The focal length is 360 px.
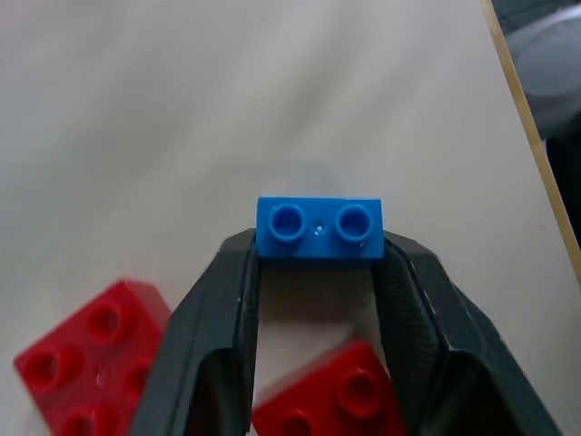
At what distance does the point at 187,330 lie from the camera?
0.210 ft

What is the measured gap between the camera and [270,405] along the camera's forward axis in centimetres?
8.4

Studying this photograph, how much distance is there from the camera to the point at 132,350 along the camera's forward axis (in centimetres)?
8.8

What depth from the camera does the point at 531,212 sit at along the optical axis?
10.2 centimetres

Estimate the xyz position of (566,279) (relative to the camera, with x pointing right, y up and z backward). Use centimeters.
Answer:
(7.5, -1.6, -9.6)

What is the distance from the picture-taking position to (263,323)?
97mm

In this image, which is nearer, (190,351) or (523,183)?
(190,351)

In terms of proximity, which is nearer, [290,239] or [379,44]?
[290,239]

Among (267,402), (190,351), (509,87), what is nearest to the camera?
(190,351)

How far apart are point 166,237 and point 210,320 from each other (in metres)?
0.05

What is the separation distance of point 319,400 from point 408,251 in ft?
0.13

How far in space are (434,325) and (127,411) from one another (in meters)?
0.07

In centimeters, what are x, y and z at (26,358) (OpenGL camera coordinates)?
(-6.7, -3.5, -8.9)

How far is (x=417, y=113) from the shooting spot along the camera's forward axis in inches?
4.56

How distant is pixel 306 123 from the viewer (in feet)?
0.39

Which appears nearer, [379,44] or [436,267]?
[436,267]

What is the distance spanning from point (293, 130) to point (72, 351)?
3.48 inches

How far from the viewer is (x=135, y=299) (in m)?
0.09

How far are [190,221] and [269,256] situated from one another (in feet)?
0.10

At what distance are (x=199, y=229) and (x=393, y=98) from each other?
7.6 centimetres

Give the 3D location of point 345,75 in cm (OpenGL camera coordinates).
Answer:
(1.9, 5.0, -12.3)

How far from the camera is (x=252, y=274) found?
0.274 feet

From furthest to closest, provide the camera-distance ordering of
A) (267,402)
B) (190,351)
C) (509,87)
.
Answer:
(509,87) → (267,402) → (190,351)
